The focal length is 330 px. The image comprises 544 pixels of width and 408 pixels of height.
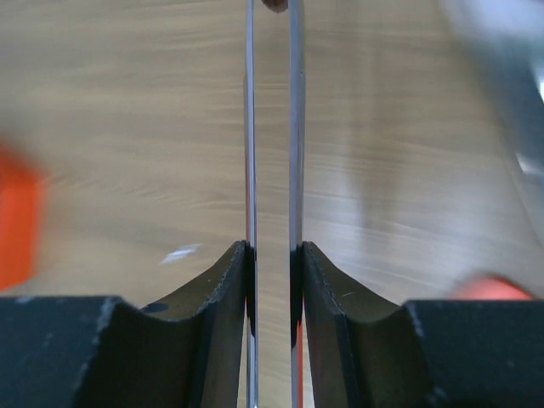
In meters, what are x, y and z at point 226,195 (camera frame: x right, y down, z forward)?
(-0.054, -0.012, 0.363)

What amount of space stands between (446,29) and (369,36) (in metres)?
0.060

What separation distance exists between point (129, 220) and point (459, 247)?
0.370 m

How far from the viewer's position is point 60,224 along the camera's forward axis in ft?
1.516

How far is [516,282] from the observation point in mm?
285

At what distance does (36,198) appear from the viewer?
45.8cm

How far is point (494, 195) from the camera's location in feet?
0.910

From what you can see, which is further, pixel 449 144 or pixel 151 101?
pixel 151 101

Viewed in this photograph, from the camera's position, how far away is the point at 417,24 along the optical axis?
27.0cm

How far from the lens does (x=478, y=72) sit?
263 millimetres

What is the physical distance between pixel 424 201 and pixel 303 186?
4.42 inches

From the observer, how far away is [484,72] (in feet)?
0.858

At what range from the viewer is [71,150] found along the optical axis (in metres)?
0.426

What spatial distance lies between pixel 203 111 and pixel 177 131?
40mm

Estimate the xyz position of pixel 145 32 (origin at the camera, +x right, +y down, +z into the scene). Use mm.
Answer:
(-141, -188, 355)

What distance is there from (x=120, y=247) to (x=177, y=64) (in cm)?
24.2

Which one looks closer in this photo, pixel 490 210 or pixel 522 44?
pixel 522 44

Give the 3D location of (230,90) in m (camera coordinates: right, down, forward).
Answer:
(-0.046, -0.118, 0.337)

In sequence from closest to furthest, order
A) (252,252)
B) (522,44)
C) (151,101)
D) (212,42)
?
(252,252) < (522,44) < (212,42) < (151,101)

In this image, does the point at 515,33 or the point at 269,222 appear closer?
the point at 515,33

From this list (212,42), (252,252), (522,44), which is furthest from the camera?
(212,42)

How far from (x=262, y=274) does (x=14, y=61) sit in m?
0.423

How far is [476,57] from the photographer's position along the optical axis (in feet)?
0.857
